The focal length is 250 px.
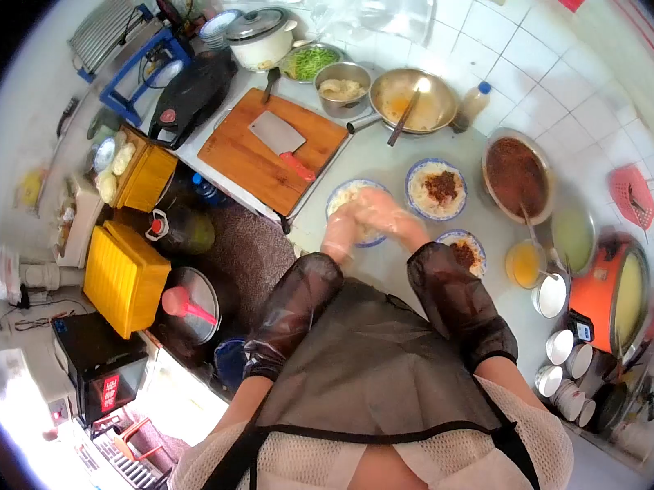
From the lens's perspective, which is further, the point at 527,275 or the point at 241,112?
the point at 241,112

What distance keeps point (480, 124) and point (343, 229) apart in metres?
0.557

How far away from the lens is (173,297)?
1088 mm

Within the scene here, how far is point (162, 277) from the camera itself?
95.0 cm

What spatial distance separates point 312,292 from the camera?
40.4 centimetres

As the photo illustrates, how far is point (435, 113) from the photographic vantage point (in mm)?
582

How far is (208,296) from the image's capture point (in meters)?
1.109

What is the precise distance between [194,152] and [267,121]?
31.60 inches

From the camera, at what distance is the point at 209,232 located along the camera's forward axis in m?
1.382

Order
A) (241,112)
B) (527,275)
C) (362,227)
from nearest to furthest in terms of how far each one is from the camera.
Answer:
(362,227)
(527,275)
(241,112)

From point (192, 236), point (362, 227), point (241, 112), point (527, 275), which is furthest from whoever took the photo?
point (192, 236)

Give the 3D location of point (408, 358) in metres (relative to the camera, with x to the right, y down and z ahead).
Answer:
(0.088, 0.126, 0.247)

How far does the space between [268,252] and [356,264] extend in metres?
0.885

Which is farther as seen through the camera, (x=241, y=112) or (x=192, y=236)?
(x=192, y=236)

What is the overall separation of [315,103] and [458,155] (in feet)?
1.531

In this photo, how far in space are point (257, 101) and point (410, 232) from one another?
625 millimetres

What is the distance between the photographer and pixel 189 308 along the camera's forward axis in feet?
3.611

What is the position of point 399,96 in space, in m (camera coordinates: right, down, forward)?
(0.194, -0.423, 0.598)

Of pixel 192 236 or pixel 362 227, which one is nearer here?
pixel 362 227

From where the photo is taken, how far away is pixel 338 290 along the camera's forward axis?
0.435m

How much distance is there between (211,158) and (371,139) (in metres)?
0.489

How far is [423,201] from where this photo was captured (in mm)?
586

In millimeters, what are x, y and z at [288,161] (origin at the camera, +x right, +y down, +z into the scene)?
(-105, -223, 645)
